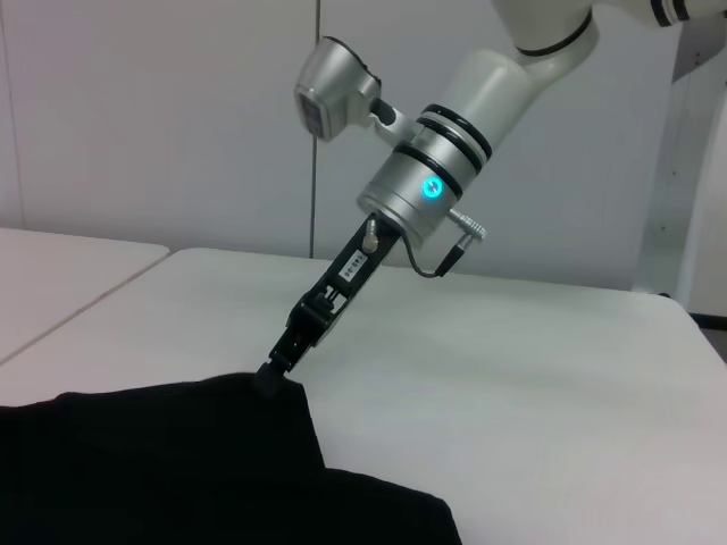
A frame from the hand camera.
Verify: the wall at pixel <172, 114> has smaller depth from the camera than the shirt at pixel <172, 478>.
no

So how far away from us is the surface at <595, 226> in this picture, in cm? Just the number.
78.8

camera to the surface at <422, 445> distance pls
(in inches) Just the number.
18.1

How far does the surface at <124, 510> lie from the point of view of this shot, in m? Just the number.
0.371

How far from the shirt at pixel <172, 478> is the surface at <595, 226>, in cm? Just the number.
57.0

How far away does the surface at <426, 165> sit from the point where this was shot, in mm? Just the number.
445

